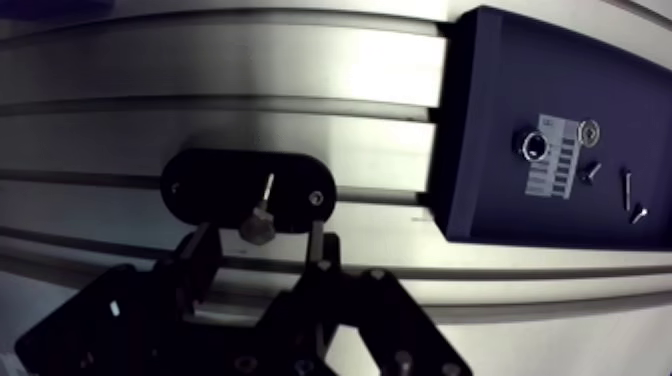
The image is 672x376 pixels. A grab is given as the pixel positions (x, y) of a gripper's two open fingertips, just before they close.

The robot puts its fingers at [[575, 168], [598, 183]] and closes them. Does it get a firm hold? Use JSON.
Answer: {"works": true}

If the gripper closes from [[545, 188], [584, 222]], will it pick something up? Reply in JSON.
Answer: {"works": false, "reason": "misses"}

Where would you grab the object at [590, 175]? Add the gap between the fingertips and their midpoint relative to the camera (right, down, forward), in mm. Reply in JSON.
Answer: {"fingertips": [[572, 149], [601, 197]], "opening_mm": 44, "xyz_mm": [166, -16, 208]}

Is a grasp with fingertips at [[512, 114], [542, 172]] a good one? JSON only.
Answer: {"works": true}

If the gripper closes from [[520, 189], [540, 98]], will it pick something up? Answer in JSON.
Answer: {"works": true}

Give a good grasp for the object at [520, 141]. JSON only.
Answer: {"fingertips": [[519, 176], [535, 110]]}

